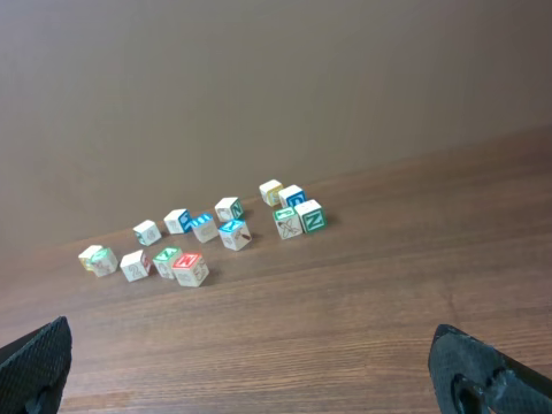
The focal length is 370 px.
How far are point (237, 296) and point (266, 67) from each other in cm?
33.8

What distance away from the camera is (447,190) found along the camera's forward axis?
0.48 meters

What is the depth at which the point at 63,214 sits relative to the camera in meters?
0.70

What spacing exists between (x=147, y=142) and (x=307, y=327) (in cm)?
43.0

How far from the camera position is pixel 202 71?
1.840 ft

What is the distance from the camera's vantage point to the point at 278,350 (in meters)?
0.33

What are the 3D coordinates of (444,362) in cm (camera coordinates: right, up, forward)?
(4.0, -3.7, 9.1)

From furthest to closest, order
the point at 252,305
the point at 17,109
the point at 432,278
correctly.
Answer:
the point at 17,109
the point at 252,305
the point at 432,278

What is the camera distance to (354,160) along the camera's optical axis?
2.007ft

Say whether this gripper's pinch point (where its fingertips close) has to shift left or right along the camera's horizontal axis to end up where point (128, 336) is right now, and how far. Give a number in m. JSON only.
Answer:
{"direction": "left", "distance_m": 0.161}

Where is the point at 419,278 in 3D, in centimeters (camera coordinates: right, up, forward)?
(13.5, -6.8, 36.2)

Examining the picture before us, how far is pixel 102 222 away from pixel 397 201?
53.7 cm

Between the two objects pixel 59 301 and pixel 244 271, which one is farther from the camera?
pixel 59 301

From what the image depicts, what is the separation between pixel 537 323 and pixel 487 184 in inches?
8.93

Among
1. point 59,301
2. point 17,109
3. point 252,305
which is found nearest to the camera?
point 252,305

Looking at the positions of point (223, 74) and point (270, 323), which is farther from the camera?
point (223, 74)

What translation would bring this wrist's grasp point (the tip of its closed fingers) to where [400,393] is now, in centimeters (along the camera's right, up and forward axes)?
(9.4, -9.7, 17.2)

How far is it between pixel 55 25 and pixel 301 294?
0.54 m

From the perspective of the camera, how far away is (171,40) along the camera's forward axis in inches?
21.32

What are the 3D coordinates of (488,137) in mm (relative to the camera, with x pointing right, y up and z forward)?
(318, 105, 580)

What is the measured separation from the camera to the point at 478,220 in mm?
414

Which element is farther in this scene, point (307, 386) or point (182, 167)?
point (182, 167)

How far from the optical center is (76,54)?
1.828 ft

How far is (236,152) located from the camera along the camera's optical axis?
0.62 metres

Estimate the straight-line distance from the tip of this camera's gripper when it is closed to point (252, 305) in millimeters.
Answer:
311

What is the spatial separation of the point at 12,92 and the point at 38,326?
0.39m

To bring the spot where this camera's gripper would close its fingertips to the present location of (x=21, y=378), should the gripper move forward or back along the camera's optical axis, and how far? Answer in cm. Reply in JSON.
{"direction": "back", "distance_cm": 2.3}
